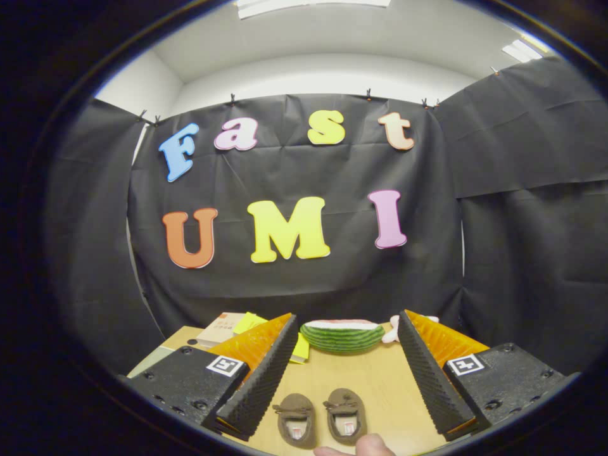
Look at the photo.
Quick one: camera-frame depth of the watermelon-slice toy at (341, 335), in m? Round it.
Depth: 0.57 metres.
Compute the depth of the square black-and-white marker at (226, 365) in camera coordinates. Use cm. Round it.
Maybe 7 centimetres.
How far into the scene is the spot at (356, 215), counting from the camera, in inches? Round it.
About 37 inches.
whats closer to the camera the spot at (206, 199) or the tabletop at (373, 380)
Looks like the tabletop at (373, 380).
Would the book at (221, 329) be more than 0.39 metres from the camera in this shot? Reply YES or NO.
YES
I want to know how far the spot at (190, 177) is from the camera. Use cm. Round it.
96 centimetres.
